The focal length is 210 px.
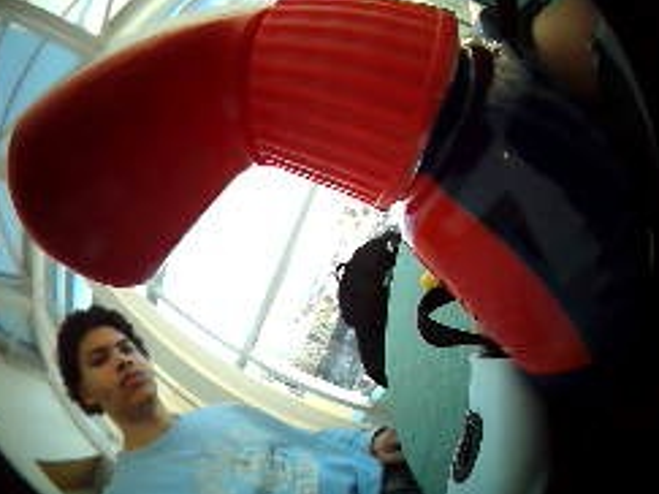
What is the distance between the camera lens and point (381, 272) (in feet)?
2.746

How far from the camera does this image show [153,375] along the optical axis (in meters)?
0.314

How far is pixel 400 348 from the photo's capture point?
14.43 inches

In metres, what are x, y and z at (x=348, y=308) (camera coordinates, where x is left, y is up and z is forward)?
(-0.080, -0.249, 0.852)

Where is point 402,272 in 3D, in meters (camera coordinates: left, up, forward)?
(-0.189, -0.068, 0.536)

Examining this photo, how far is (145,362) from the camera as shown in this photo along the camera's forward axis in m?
0.308

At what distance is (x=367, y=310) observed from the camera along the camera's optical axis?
2.705 ft

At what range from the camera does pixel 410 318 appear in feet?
1.277

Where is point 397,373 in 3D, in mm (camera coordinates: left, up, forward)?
(-119, -218, 330)

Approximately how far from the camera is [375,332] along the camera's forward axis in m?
0.813

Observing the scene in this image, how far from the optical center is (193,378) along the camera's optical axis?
1.128m

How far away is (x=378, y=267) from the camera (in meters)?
0.847
